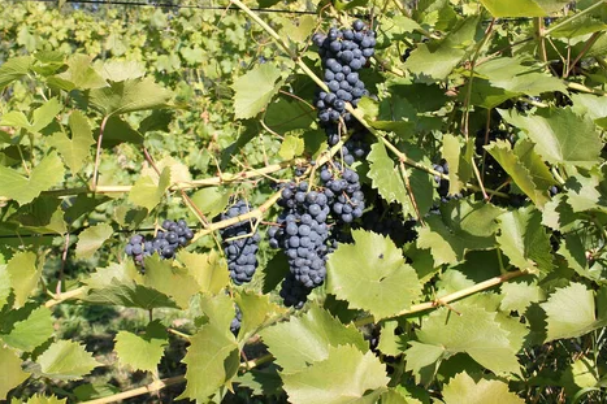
sensor-to-bunch of grapes at (342, 72) distance = 48 inches
the vine stem at (241, 8) depth estimate = 48 inches
distance camera to the spot at pixel (589, 169) = 46 inches
